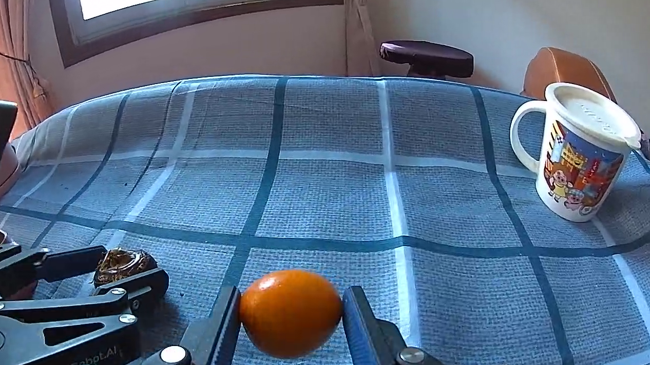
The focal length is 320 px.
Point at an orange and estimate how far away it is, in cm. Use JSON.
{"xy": [290, 309], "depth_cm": 10.4}
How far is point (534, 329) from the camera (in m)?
0.132
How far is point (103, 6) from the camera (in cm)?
90.4
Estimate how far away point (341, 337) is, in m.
0.153
